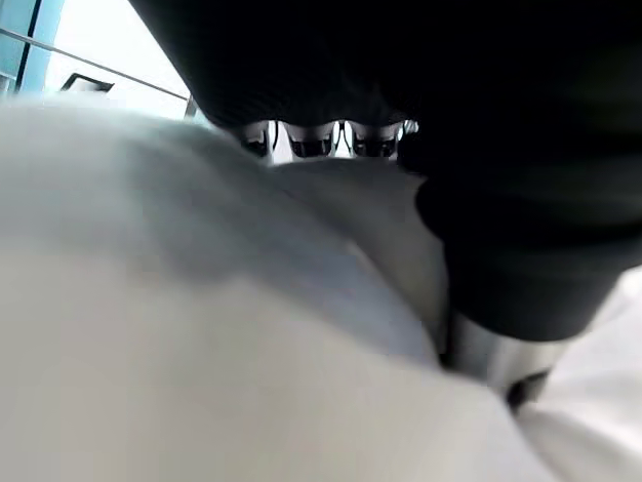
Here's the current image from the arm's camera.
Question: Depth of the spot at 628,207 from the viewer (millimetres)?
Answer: Estimated at 50 mm.

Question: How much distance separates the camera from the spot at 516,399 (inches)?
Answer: About 3.3 in from the camera.

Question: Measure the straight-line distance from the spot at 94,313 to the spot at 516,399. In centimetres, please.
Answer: The distance is about 10.4 cm.

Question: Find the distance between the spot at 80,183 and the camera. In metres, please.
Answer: It's about 0.078 m away.

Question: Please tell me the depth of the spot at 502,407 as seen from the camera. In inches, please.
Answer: Its depth is about 3.0 in.

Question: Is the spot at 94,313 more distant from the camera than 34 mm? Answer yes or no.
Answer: yes

